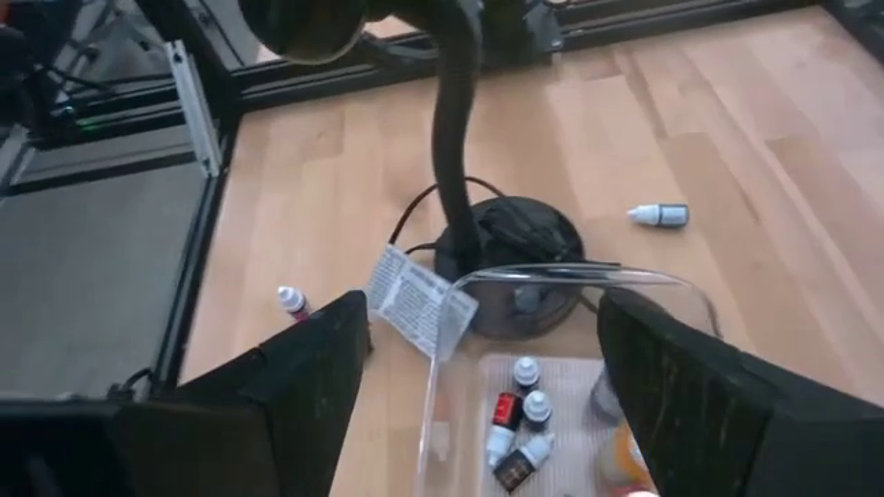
1. remaining end effector advance to the lamp at x=455, y=131 in centimetres? Tell me briefly.
Something like 18.4 cm.
2. Relative to the gripper's current aim, how far over and up or down is the lamp at x=455, y=131 in centimetres? Tell me briefly.
Correction is 0.1 cm left and 2.6 cm up.
3. Suppose you drive the end effector forward by 10 cm. Would you still come up short of the printed tag at x=413, y=300? (Y/N)
Y
4. What's the horizontal offset of the printed tag at x=413, y=300 from the tool tip in this view in centimetres? Tell me briefly.
Probably 3.1 cm left.
